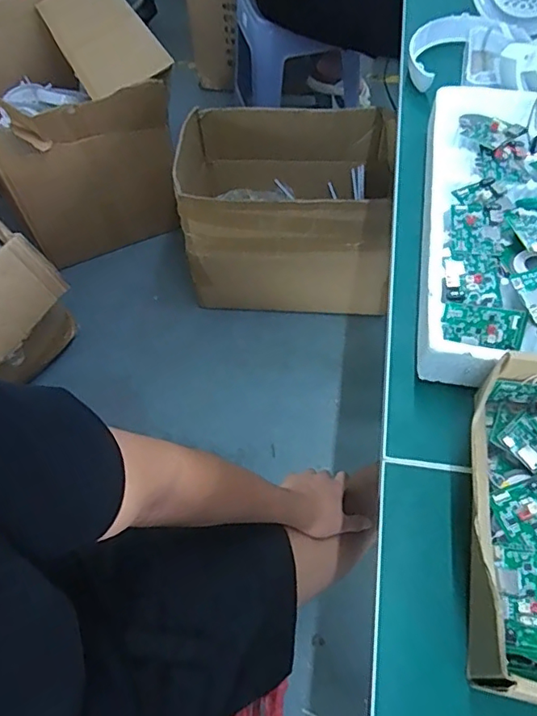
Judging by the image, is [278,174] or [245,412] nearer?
[245,412]

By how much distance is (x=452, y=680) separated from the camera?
1.053ft

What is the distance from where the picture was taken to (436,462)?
396 mm

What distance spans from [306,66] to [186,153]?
1.691 ft

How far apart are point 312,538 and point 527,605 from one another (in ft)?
1.273

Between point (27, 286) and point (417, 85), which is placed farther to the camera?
point (27, 286)

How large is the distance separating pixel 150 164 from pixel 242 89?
19.41 inches

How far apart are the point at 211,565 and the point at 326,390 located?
70.1 centimetres

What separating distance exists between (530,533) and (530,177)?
0.338 metres

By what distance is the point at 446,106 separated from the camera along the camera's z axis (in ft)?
1.800

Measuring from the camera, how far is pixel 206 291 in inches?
51.53

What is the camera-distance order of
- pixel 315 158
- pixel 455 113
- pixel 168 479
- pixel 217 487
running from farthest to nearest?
pixel 315 158 > pixel 455 113 > pixel 217 487 > pixel 168 479

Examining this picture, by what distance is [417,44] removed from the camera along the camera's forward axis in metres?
0.677

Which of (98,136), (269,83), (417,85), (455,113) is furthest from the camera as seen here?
(269,83)

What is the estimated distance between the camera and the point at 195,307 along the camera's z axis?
1375 millimetres

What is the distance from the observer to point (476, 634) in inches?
13.00

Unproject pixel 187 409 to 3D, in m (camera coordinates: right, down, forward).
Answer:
(-0.193, 0.124, 1.256)

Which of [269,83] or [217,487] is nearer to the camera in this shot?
[217,487]

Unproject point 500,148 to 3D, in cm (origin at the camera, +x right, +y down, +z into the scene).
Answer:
(22.4, -20.2, 50.3)

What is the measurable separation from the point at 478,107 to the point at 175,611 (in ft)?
1.978

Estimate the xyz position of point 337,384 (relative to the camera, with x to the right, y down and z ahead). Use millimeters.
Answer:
(159, 62, 1217)

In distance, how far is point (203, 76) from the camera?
6.253ft

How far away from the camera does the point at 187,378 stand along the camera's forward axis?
1.295 meters
